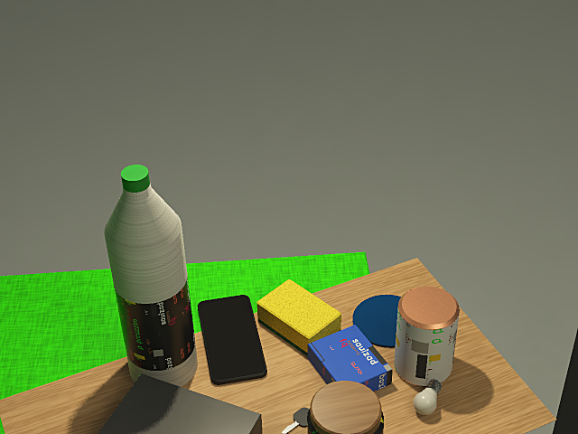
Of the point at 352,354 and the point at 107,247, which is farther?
the point at 352,354

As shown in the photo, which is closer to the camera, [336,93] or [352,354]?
[352,354]

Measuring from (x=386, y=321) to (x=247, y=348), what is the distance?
191 millimetres

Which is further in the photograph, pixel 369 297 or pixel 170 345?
pixel 369 297

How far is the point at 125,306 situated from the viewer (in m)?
1.131

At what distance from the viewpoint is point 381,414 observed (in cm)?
102.4

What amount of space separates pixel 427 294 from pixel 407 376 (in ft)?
0.360

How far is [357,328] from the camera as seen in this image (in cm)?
125.2

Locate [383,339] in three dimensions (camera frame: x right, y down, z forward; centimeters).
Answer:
(12.4, 16.1, 127.1)

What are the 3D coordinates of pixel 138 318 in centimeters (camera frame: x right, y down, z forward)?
(-17.7, 12.0, 113.4)

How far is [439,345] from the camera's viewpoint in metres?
1.163

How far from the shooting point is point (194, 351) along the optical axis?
1221mm

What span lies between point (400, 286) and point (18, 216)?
170.5 centimetres

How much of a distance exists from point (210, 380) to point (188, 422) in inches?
4.01

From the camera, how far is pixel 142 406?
115.1 cm

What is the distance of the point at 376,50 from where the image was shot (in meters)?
3.478

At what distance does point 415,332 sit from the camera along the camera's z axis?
115.3 cm
